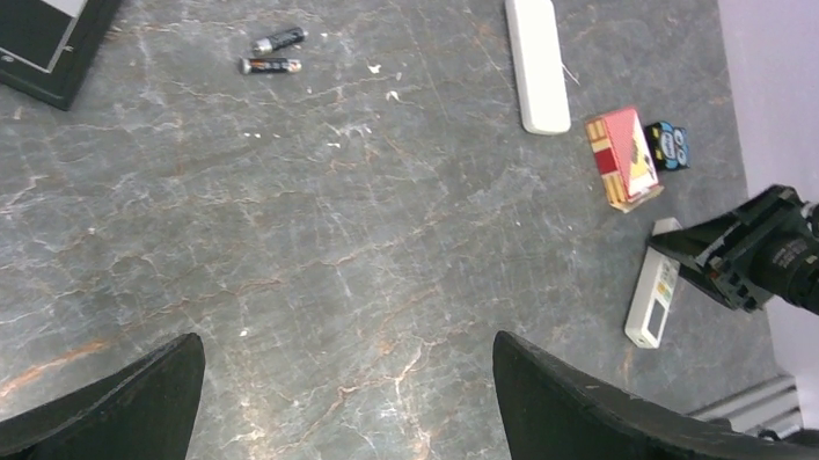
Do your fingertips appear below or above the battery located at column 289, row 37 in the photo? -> In the photo, the fingertips are below the battery located at column 289, row 37.
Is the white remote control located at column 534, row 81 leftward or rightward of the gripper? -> Right, that's it.
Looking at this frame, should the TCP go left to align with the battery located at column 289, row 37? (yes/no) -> yes
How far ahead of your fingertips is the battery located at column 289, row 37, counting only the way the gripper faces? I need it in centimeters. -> About 27.1 cm.
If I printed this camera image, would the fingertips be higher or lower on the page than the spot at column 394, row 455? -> In the camera image, the fingertips appear higher than the spot at column 394, row 455.
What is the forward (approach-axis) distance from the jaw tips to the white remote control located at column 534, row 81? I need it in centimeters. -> 35.0 cm forward.
